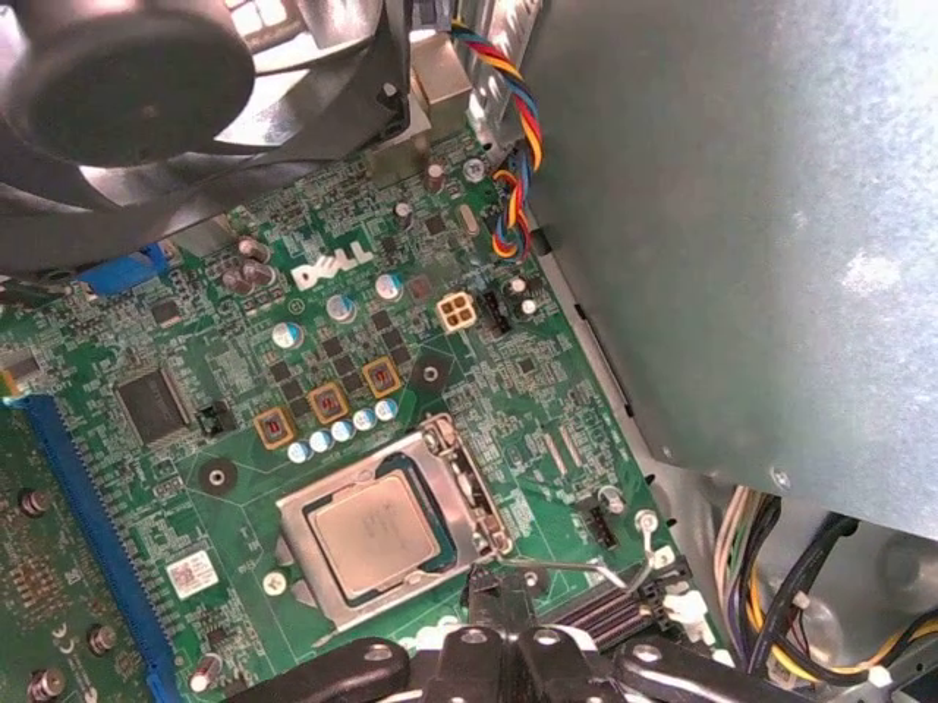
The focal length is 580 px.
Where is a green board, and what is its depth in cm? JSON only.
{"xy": [519, 391], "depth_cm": 19.7}
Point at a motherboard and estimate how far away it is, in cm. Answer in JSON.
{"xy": [271, 445], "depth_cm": 17.9}
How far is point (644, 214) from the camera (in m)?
0.14
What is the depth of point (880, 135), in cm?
7.3
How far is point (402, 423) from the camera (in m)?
0.19
